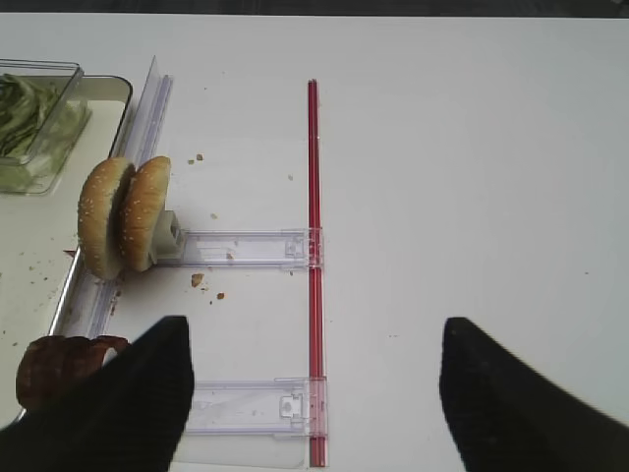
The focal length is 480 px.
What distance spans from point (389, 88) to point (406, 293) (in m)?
0.256

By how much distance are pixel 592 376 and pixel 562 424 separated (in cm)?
32.5

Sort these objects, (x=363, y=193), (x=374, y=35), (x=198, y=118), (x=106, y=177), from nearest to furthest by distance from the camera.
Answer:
(x=106, y=177) < (x=363, y=193) < (x=198, y=118) < (x=374, y=35)

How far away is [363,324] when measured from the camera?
1.183 feet

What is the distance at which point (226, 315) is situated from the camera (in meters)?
0.363

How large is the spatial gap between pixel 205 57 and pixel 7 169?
25.0 cm

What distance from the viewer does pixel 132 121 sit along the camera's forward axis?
1.565ft

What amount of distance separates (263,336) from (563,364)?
218mm

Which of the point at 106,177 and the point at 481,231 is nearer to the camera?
the point at 106,177

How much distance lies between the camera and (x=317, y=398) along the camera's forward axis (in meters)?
0.328

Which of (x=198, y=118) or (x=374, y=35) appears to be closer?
(x=198, y=118)

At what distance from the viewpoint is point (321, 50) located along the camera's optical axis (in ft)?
1.881

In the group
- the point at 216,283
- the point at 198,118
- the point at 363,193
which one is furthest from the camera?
the point at 198,118

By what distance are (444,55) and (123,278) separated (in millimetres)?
435

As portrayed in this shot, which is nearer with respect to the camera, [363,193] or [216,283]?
[216,283]

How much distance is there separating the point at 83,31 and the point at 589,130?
0.582 metres

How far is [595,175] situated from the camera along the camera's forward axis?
464 mm

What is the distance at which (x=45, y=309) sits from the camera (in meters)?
0.358

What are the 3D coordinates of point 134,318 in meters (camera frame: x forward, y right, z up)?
(0.357, -0.136, -0.072)

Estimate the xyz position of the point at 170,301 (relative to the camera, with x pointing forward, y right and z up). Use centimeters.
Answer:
(36.7, -11.2, -6.1)

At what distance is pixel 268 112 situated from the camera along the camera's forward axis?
502 mm

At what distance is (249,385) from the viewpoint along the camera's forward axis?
1.089 feet

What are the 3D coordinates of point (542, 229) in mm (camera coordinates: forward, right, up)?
(422, 196, -7)
